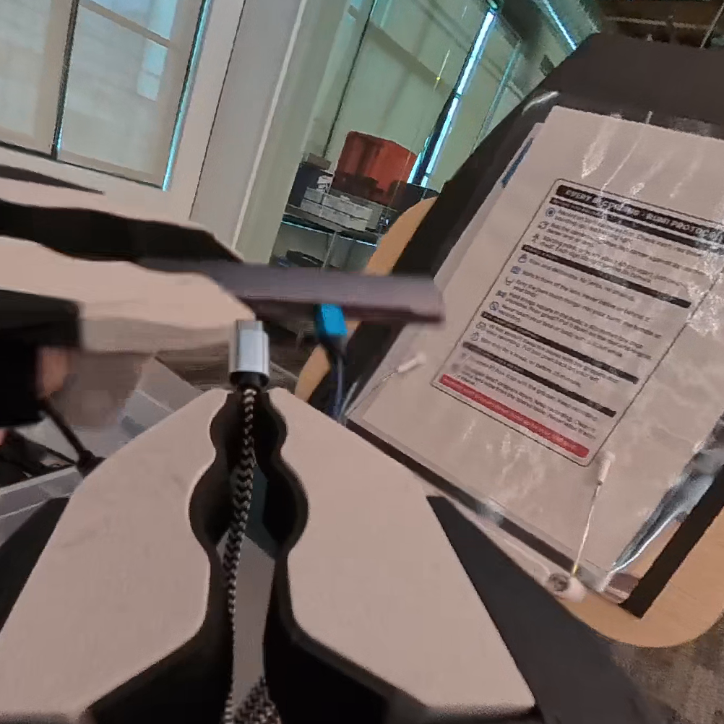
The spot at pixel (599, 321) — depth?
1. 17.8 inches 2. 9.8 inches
1
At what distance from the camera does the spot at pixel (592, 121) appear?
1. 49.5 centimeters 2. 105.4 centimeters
1
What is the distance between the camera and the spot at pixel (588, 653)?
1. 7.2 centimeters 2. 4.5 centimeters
1
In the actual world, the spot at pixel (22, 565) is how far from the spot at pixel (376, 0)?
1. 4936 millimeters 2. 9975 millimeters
1
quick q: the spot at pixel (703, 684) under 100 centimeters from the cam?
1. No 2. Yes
1
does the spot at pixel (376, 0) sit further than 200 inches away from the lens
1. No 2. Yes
1
